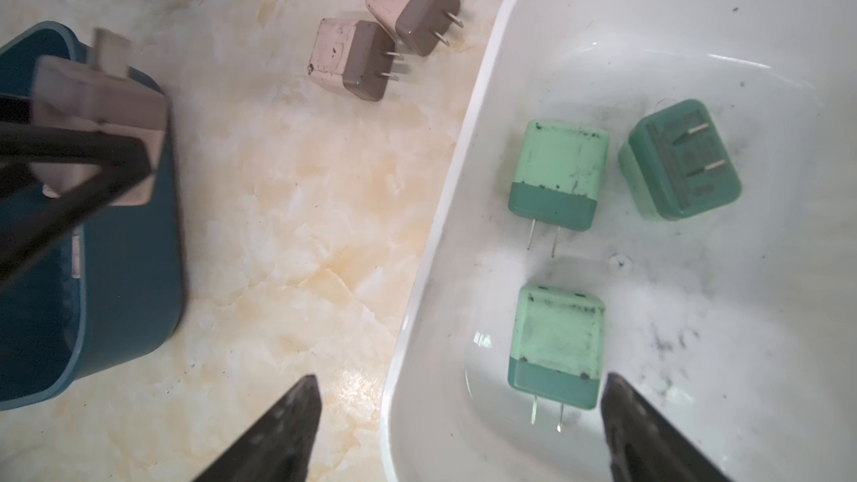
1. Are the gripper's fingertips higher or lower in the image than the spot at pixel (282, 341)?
lower
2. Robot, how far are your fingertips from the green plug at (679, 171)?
114 mm
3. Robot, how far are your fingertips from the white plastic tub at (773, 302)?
159 mm
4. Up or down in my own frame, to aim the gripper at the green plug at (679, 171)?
up
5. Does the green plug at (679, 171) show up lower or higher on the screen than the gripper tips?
higher
